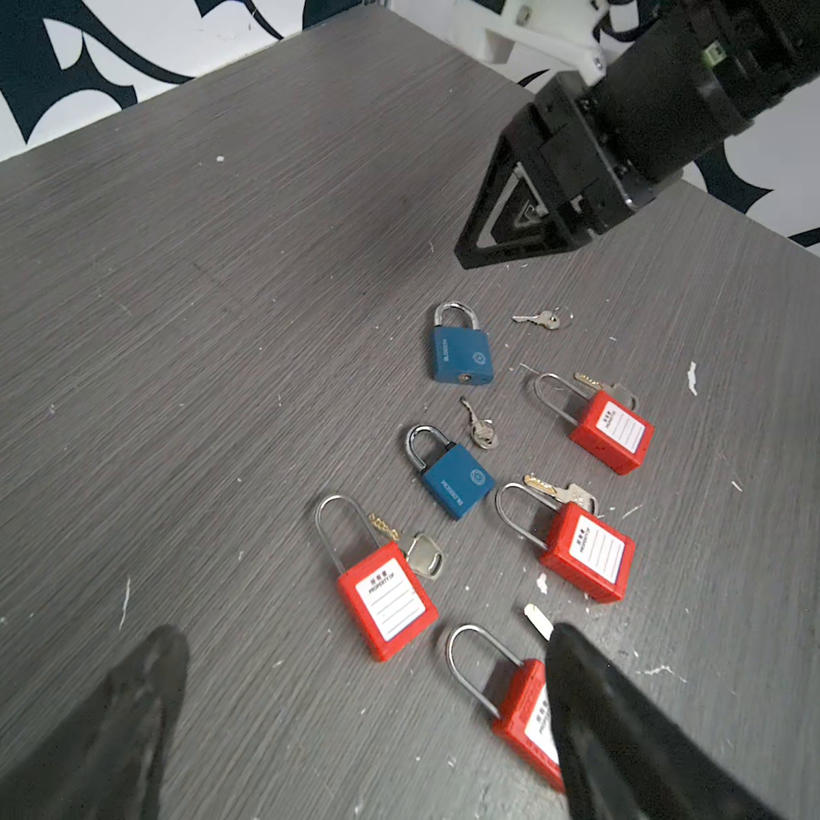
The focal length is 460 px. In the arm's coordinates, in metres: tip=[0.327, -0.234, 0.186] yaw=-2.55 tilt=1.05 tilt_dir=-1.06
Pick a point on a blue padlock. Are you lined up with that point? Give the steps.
Blue padlock: at (459, 482)
Spot straight below the gripper: (312, 693)
Error right in the image: about 0.089 m
Error up in the image: about 0.108 m
Image right, in the arm's axes = (cos(yaw), sin(yaw)) = (cos(-2.55), sin(-2.55)) = (-0.830, -0.558)
Image up, in the arm's axes = (-sin(yaw), cos(yaw)) = (0.558, -0.830)
Move = error right * image right + error up * image up = 0.089 * (-0.830, -0.558) + 0.108 * (0.558, -0.830) = (-0.014, -0.139) m
New position = tip + move = (0.327, -0.234) + (-0.014, -0.139) = (0.313, -0.373) m
Length of the move = sqrt((-0.014)^2 + (-0.139)^2) = 0.140 m
Lined up (within 0.02 m)? 0.140 >= 0.02, so no
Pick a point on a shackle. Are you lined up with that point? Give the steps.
Shackle: at (468, 627)
Spot straight below the gripper: (312, 693)
Error right in the image: about 0.085 m
Error up in the image: about 0.028 m
Image right, in the arm's axes = (cos(yaw), sin(yaw)) = (cos(-2.55), sin(-2.55)) = (-0.830, -0.558)
Image up, in the arm's axes = (-sin(yaw), cos(yaw)) = (0.558, -0.830)
Move = error right * image right + error up * image up = 0.085 * (-0.830, -0.558) + 0.028 * (0.558, -0.830) = (-0.055, -0.071) m
New position = tip + move = (0.327, -0.234) + (-0.055, -0.071) = (0.272, -0.305) m
Length of the move = sqrt((-0.055)^2 + (-0.071)^2) = 0.090 m
Lined up (within 0.02 m)? 0.090 >= 0.02, so no
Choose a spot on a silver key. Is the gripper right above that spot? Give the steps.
Silver key: at (482, 425)
Spot straight below the gripper: (312, 693)
Error right in the image: about 0.116 m
Error up in the image: about 0.155 m
Image right, in the arm's axes = (cos(yaw), sin(yaw)) = (cos(-2.55), sin(-2.55)) = (-0.830, -0.558)
Image up, in the arm's axes = (-sin(yaw), cos(yaw)) = (0.558, -0.830)
Move = error right * image right + error up * image up = 0.116 * (-0.830, -0.558) + 0.155 * (0.558, -0.830) = (-0.010, -0.193) m
New position = tip + move = (0.327, -0.234) + (-0.010, -0.193) = (0.317, -0.427) m
Length of the move = sqrt((-0.010)^2 + (-0.193)^2) = 0.193 m
Lined up (within 0.02 m)? 0.193 >= 0.02, so no
